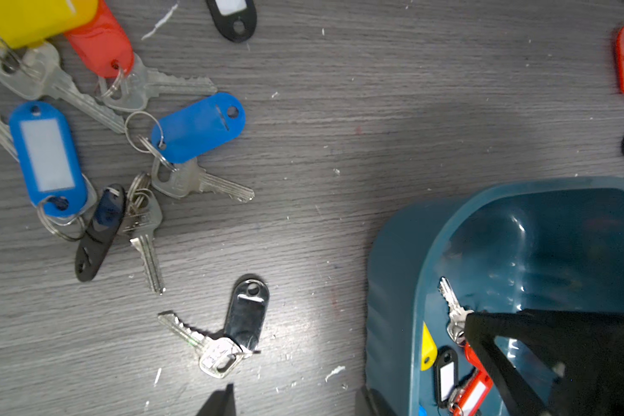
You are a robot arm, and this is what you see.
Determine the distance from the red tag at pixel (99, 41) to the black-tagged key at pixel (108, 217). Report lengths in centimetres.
approximately 7.3cm

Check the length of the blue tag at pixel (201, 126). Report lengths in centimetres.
approximately 4.3cm

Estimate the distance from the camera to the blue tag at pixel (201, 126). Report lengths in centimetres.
approximately 14.5cm

